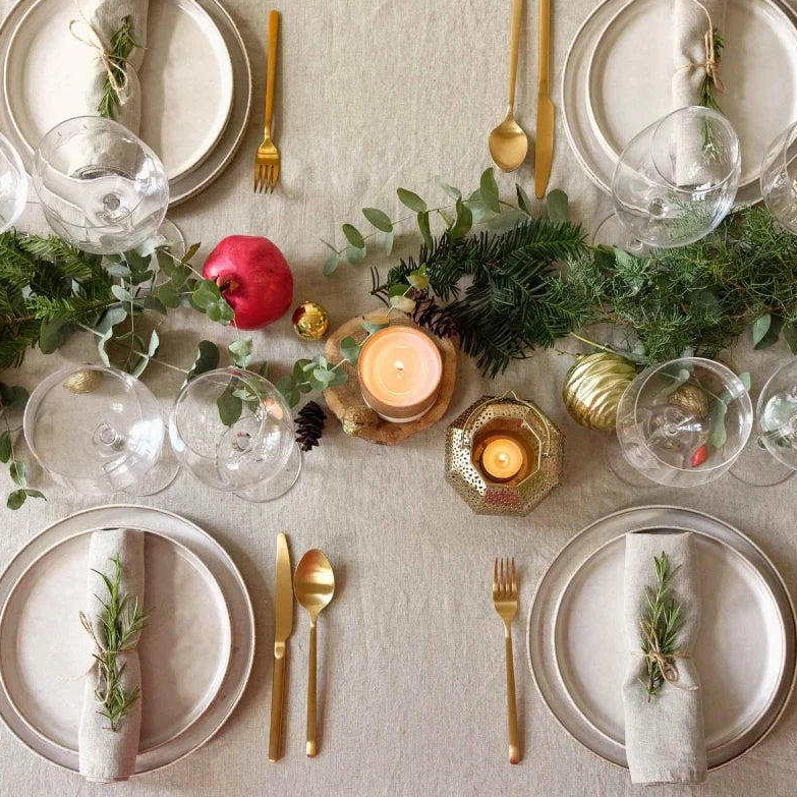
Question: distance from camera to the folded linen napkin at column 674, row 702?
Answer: about 931mm

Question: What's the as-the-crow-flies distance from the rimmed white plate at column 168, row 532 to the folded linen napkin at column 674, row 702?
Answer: about 517mm

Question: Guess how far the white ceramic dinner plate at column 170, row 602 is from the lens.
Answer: about 978mm

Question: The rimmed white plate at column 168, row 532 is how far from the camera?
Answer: about 985mm

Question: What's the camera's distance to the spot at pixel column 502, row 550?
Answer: about 991mm

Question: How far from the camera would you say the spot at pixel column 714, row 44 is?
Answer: about 968mm

